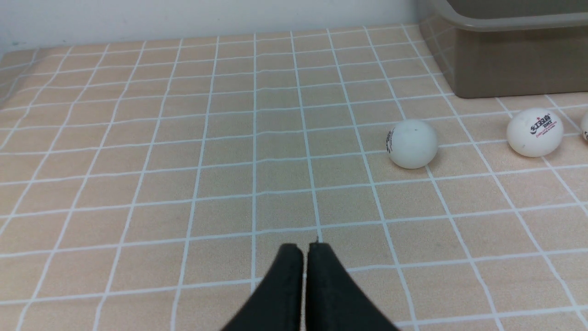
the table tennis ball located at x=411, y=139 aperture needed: 4 centimetres
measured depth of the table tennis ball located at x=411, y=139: 32 centimetres
